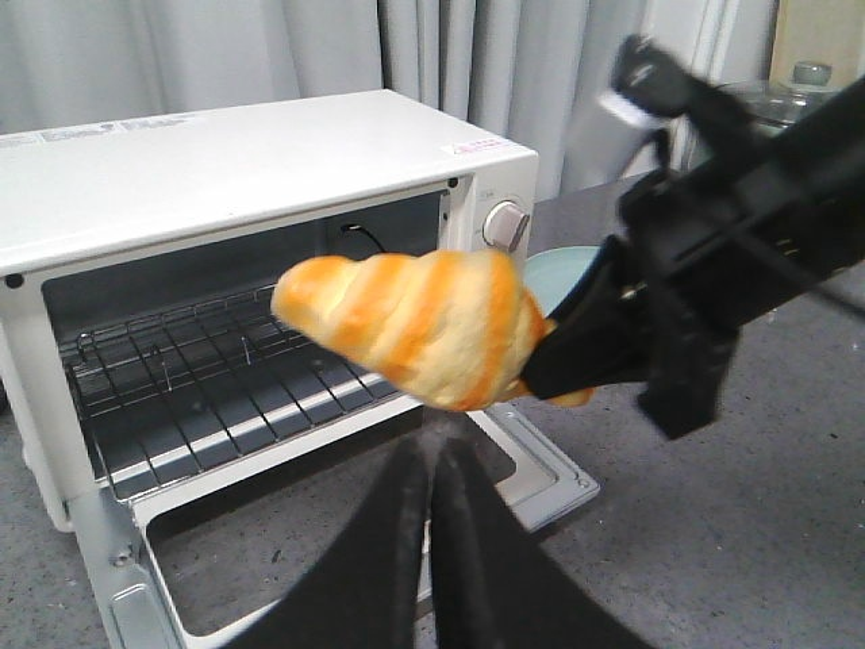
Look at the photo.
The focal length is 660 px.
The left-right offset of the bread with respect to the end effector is 8mm to the right.
